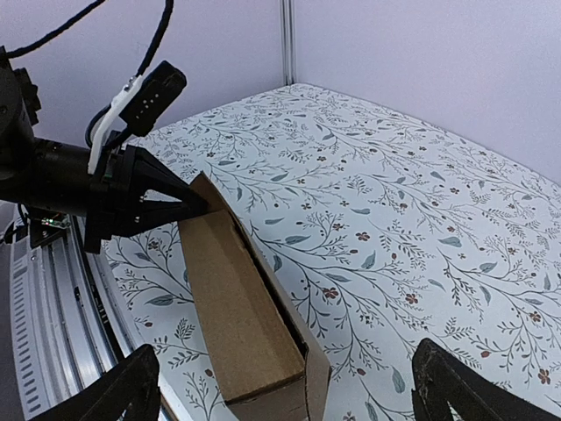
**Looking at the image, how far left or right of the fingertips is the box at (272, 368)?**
6 millimeters to the left, roughly.

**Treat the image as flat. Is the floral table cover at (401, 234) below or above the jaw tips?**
The floral table cover at (401, 234) appears above the jaw tips in the image.

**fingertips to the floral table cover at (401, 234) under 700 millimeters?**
yes

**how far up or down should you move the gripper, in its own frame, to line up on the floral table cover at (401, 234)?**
The gripper should go 96 millimeters down.

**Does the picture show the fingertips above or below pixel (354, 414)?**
The fingertips appear above pixel (354, 414) in the picture.

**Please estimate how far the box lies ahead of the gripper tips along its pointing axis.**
Looks like 31 millimeters.

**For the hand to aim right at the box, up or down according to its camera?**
Direction: down.

